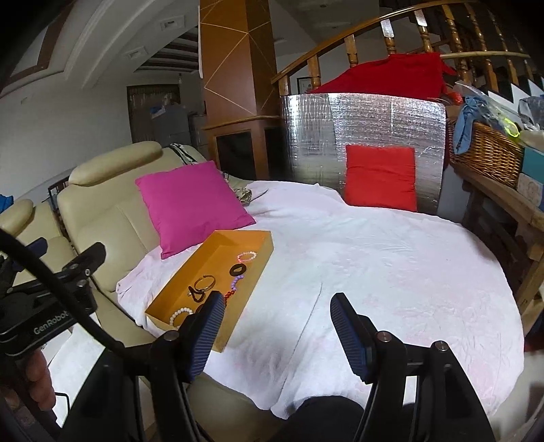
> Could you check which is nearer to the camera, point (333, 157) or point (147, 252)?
point (147, 252)
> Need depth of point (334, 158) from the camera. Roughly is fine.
~117cm
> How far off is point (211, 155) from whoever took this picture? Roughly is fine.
~128cm
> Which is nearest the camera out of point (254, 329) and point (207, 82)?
point (254, 329)
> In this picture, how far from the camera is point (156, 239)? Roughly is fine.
~72cm
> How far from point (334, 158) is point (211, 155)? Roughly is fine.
~80cm
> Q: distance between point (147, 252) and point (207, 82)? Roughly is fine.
~111cm
